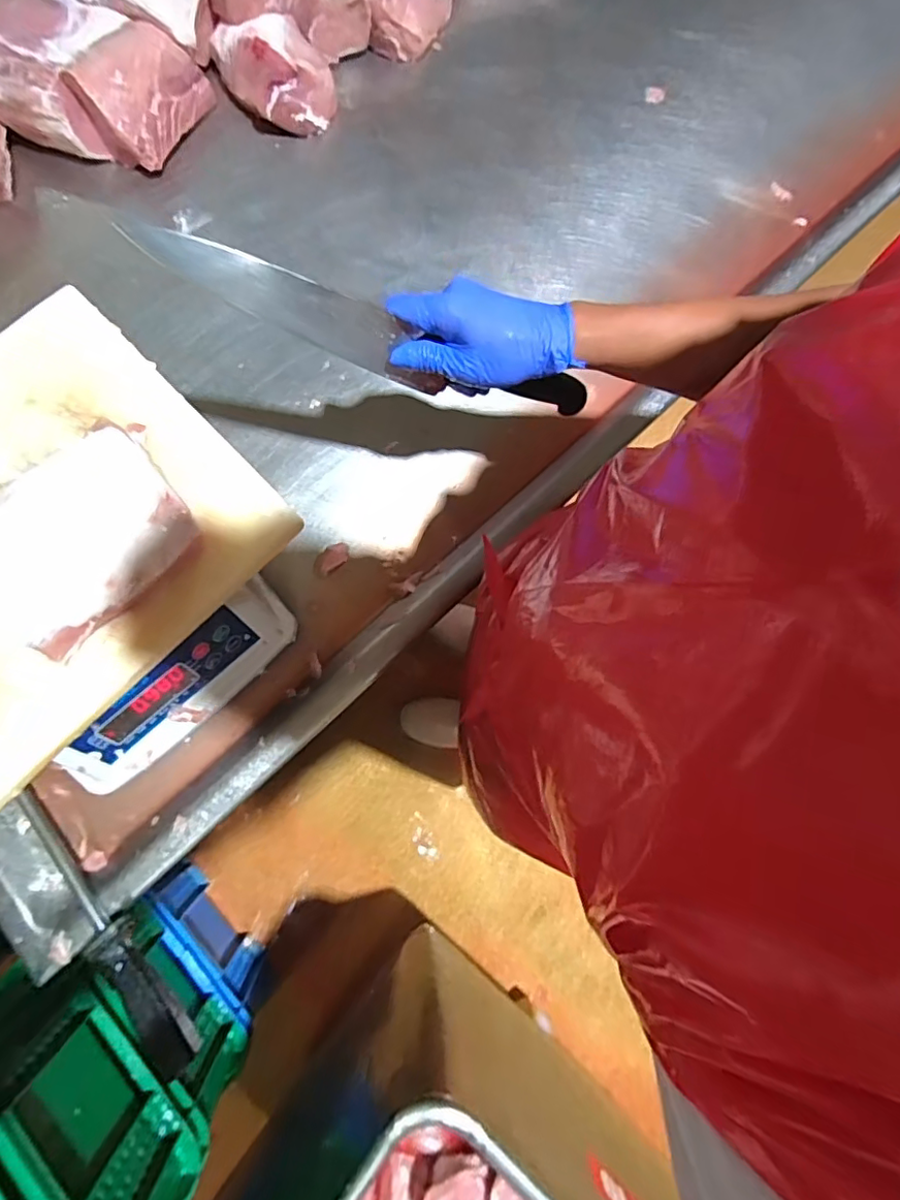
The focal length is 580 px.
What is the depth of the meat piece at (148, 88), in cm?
74.6
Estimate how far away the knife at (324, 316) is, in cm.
44.7
